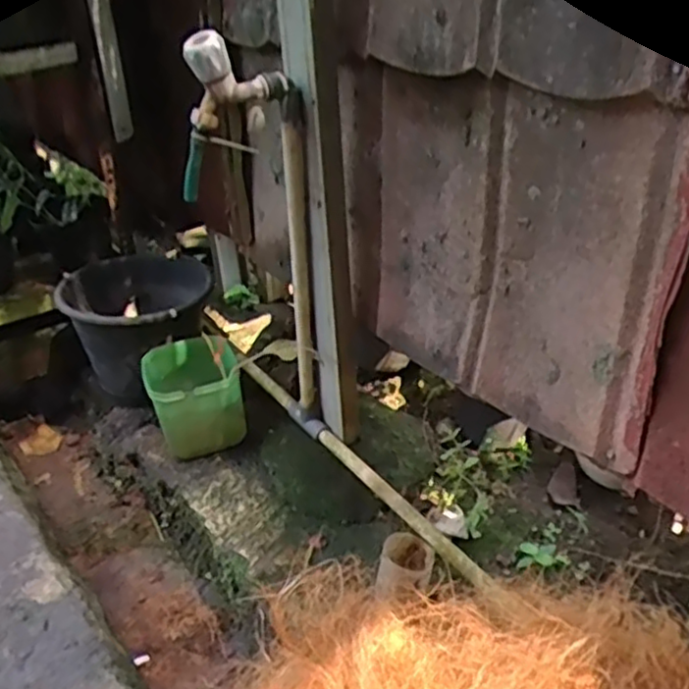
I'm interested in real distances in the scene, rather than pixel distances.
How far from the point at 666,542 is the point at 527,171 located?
0.57 metres

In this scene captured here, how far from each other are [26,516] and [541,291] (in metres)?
0.82

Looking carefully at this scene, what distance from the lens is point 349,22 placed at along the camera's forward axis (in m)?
0.84

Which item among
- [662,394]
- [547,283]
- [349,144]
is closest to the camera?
[662,394]

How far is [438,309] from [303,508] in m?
0.36

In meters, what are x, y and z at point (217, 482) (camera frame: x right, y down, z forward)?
(-0.199, 0.216, 1.117)

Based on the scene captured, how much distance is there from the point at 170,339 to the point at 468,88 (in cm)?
64.0

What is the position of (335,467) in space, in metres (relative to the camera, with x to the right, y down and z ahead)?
(-0.014, 0.183, 1.059)

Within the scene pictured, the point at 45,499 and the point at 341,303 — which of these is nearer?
the point at 341,303

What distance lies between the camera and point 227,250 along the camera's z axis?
1388mm

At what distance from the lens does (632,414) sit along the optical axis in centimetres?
70.7

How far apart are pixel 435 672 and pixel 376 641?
0.07m

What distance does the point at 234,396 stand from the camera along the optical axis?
44.37 inches

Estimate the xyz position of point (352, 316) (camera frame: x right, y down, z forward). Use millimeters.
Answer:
(12, -39, 1002)

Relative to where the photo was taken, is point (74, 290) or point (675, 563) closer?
point (675, 563)

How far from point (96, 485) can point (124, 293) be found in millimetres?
351

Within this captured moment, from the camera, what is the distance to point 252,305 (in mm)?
1454

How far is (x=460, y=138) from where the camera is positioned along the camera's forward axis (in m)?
0.80

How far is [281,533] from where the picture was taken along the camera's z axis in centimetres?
103.6

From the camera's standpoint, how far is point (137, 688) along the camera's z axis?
2.755ft

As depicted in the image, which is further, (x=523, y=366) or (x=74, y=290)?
(x=74, y=290)

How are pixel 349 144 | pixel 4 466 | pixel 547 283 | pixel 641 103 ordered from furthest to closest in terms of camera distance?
pixel 4 466
pixel 349 144
pixel 547 283
pixel 641 103

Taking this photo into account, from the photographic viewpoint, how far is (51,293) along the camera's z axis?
4.118 ft
